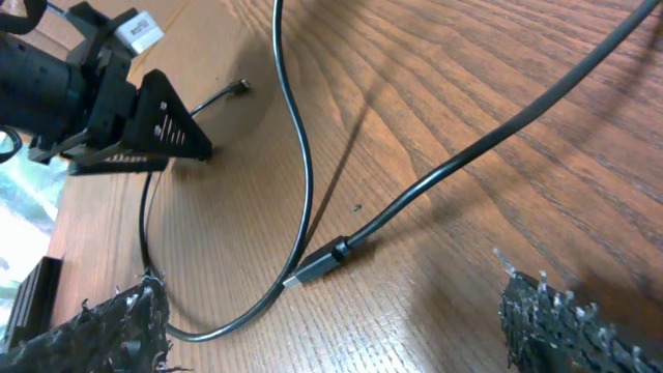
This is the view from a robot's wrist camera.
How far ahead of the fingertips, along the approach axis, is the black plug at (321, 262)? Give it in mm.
56
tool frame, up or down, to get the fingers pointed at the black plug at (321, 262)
down
